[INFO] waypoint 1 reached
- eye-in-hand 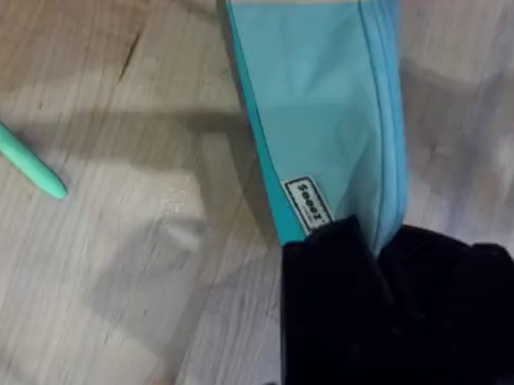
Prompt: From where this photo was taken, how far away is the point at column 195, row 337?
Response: approx. 24.5cm

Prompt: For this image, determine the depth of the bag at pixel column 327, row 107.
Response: approx. 18.7cm

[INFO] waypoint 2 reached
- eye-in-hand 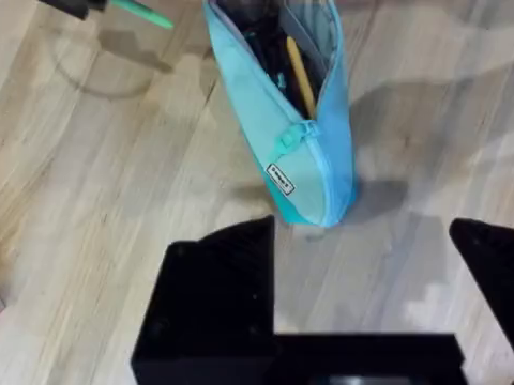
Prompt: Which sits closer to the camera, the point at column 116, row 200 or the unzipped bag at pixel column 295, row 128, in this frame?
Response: the unzipped bag at pixel column 295, row 128

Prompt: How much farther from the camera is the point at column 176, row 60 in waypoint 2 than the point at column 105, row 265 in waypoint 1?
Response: 19.7cm

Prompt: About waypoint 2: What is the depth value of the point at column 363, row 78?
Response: approx. 40.1cm

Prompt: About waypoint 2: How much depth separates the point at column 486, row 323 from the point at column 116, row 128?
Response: approx. 7.1cm

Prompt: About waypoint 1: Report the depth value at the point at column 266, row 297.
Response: approx. 25.3cm

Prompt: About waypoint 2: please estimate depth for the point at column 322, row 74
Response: approx. 37.0cm

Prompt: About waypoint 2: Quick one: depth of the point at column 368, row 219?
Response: approx. 38.7cm

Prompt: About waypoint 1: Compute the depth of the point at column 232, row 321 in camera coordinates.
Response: approx. 24.9cm

